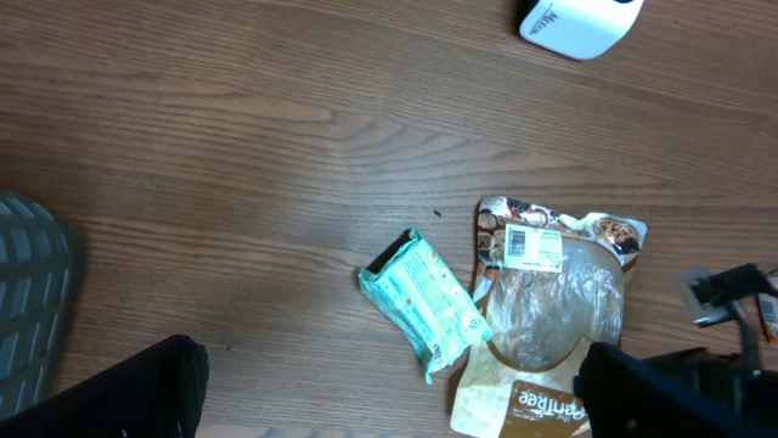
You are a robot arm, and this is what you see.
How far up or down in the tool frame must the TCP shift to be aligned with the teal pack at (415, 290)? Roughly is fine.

down by 13 cm

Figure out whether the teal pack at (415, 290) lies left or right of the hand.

right

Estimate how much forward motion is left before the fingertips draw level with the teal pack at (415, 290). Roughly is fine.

21 cm

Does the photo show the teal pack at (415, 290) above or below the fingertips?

above

